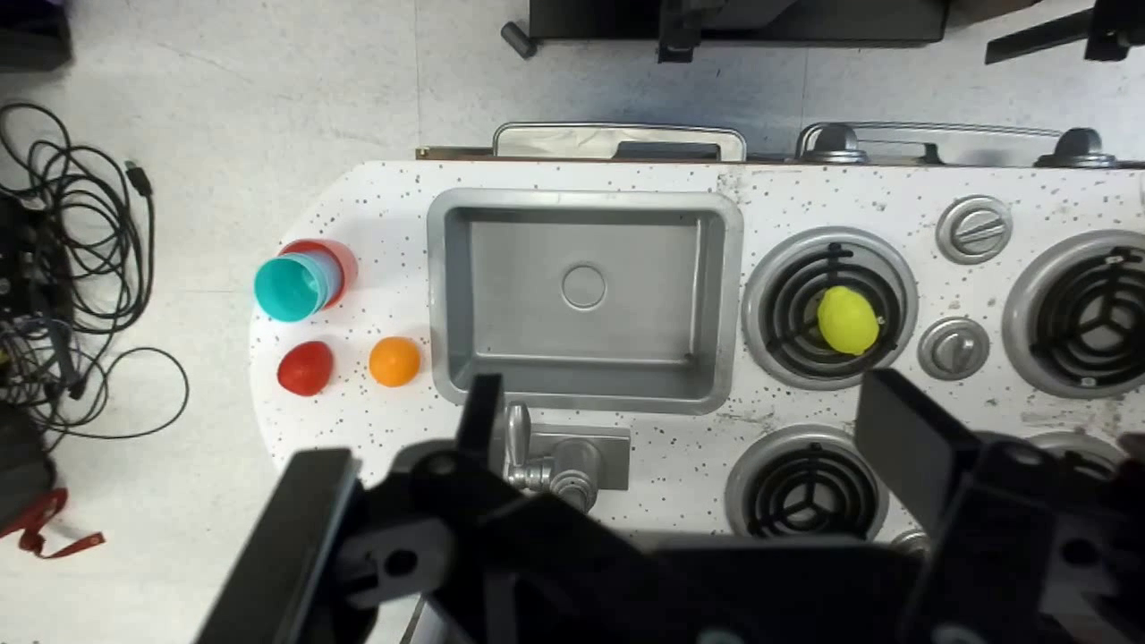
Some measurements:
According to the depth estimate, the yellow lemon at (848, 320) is 19.2in from the camera.
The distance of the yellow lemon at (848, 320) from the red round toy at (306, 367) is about 16.9in.
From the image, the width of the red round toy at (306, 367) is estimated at 1.6in.
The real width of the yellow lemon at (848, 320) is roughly 1.8in.
